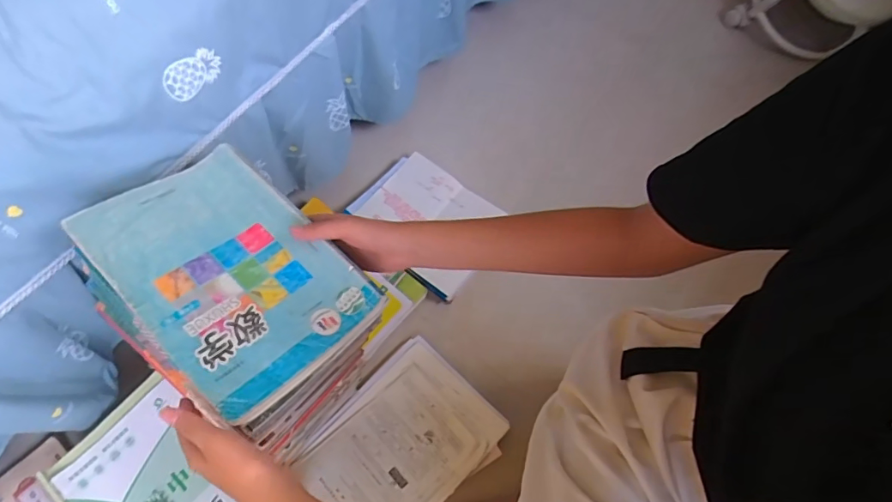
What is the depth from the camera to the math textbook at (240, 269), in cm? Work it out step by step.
Edge pixels: (101, 201), (287, 395)
Actual size across the line of sight ≈ 26.3 cm
Size in the image = √((287 - 101)² + (395 - 201)²) = 269 px
Focal length ≈ 480 px
Depth = focal length · actual size / size in the image = 480 · 26.3 / 269 = 46.9 cm
